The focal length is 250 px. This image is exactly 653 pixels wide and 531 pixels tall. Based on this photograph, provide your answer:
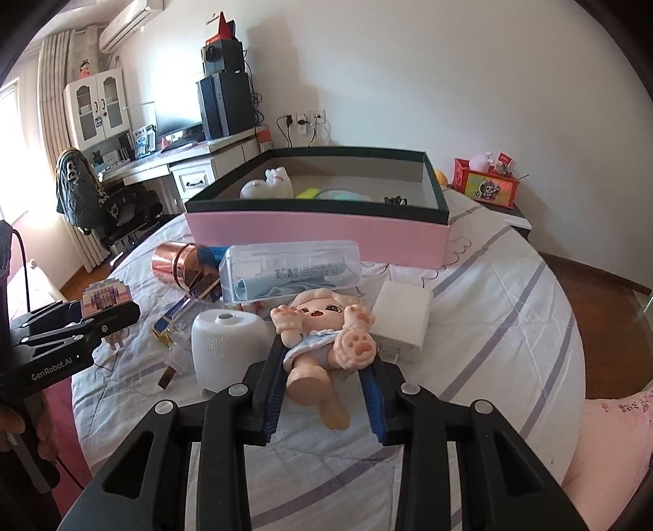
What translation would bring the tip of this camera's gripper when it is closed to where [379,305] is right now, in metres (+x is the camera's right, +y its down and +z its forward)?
(0.037, -0.020, 0.034)

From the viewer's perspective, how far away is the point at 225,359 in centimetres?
12.3

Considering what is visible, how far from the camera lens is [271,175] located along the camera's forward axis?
12.06 inches

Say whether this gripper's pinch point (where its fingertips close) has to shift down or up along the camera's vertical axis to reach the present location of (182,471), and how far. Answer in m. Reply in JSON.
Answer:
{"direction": "down", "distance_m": 0.021}

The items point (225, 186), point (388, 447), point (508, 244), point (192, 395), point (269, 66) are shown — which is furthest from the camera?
point (269, 66)

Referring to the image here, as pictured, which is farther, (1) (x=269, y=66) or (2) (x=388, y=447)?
(1) (x=269, y=66)

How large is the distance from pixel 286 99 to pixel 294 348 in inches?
59.15

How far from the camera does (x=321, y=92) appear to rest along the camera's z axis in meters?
1.09

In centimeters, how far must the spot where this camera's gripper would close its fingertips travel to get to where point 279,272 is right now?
5.1

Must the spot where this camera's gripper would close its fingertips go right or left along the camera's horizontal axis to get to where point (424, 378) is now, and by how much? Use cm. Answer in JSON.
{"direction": "right", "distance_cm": 6.2}

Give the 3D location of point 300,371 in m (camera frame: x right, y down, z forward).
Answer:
(-0.008, 0.034, 0.089)

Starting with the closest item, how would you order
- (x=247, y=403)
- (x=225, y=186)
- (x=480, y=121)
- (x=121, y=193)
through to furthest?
(x=247, y=403), (x=225, y=186), (x=480, y=121), (x=121, y=193)

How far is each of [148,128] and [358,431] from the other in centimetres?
239.5

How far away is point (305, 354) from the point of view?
9.9 centimetres

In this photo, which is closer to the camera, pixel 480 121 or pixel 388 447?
pixel 388 447

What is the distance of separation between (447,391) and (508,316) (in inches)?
3.55

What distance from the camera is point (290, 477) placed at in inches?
3.93

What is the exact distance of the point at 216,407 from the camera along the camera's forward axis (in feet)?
0.22

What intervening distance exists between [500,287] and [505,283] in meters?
0.01

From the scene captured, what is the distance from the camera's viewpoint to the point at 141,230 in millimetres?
1557

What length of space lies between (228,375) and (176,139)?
2.01 metres

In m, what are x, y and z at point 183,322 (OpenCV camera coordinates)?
(-0.108, 0.033, 0.173)

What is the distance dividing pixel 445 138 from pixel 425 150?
0.14 meters

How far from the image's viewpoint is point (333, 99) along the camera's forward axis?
3.603 feet

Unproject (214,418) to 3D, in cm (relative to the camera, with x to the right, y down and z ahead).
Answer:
(-3.2, 4.1, 6.2)

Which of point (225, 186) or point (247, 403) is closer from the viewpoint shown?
point (247, 403)

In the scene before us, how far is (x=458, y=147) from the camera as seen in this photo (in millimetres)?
1061
